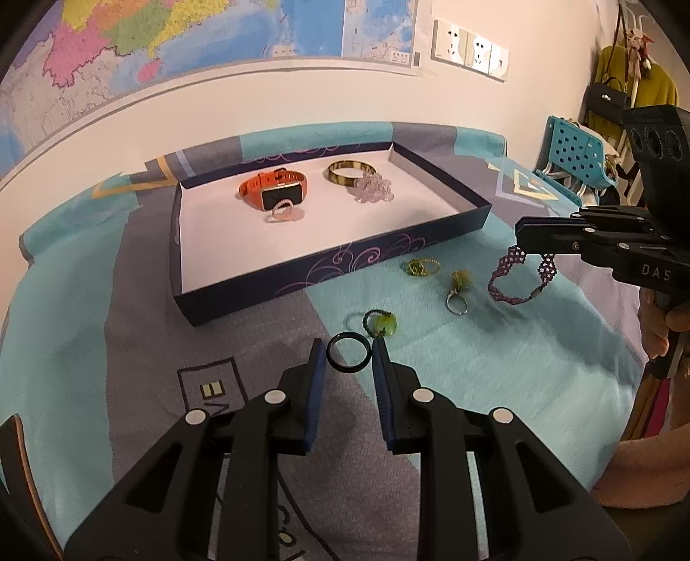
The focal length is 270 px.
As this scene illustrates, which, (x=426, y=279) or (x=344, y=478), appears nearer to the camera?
(x=344, y=478)

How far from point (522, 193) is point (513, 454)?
0.43 m

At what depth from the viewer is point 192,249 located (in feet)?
0.68

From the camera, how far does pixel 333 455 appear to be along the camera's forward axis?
114 mm

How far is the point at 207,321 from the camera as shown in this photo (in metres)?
0.16

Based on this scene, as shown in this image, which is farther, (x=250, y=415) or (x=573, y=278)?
(x=573, y=278)

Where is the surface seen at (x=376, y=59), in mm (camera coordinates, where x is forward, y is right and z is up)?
(317, 47, 351)

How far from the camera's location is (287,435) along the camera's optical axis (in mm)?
65

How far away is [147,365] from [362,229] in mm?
210

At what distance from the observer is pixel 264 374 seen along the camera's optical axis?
14.3 centimetres

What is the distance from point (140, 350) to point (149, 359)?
0.01m

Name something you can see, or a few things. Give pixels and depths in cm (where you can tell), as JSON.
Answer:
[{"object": "green-stone ring", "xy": [382, 324]}, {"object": "gold ring", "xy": [420, 266]}, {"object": "gold bangle", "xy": [345, 172]}, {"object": "plain black ring", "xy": [348, 354]}, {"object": "dark blue white-lined tray", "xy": [327, 276], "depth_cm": 19.3}, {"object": "purple beaded bracelet", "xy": [520, 276]}]

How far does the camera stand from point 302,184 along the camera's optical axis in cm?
25.2

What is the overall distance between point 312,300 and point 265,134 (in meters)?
0.28

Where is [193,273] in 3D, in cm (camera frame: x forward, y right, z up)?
(18.9, -12.3, 0.4)

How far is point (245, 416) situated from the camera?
0.07m

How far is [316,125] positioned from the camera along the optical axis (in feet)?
1.17

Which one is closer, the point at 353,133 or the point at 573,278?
the point at 573,278
